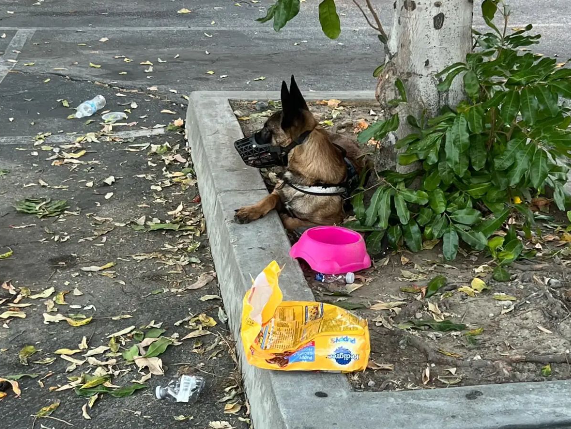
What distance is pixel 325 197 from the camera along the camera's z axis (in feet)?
15.2

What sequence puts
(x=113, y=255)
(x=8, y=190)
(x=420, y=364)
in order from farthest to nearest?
(x=8, y=190), (x=113, y=255), (x=420, y=364)

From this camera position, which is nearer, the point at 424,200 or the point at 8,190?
the point at 424,200

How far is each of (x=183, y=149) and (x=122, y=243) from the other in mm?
1843

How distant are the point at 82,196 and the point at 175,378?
96.6 inches

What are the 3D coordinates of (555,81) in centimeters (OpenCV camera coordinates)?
(133, -65, 354)

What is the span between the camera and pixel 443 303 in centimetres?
367

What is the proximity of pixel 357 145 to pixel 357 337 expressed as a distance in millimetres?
2557

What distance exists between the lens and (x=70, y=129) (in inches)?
271

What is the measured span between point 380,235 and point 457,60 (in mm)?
1128

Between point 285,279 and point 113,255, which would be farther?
point 113,255

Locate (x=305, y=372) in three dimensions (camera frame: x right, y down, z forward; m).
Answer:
(0.08, 0.63, 2.92)

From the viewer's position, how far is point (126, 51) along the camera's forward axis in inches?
374

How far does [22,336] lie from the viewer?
152 inches

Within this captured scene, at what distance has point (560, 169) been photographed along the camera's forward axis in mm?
3880

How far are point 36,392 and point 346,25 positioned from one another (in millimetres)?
9292

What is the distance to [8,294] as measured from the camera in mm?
4237

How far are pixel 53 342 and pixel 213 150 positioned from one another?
2.05 meters

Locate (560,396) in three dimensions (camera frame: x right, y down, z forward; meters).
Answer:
(1.08, 0.71, 2.81)

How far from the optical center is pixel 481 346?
10.9ft

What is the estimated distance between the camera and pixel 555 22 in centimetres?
1204

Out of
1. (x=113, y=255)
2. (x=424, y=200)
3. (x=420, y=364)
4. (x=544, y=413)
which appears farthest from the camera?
(x=113, y=255)
